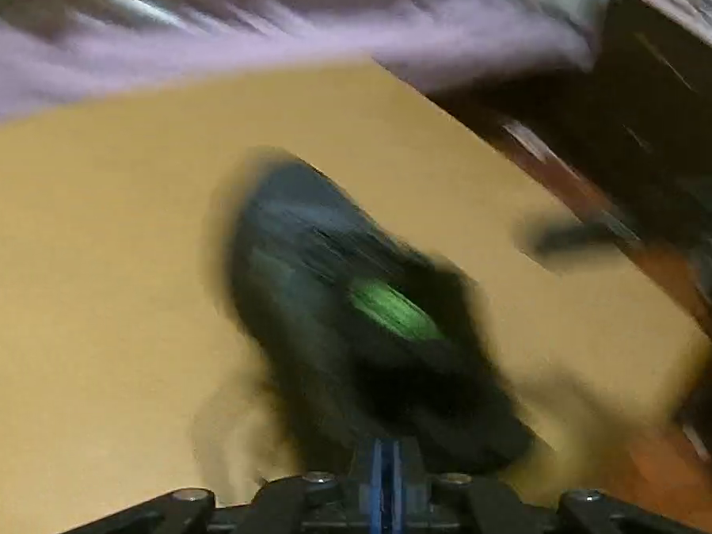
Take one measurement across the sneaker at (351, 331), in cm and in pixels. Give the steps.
Actual span ≈ 11.3 cm
Edge pixels: (270, 369), (464, 279)
Span in the image = sqrt((464 - 270)^2 + (369 - 279)^2) = 214 px
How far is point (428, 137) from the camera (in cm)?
58.5
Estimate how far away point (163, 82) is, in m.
0.539
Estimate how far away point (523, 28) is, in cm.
105.1
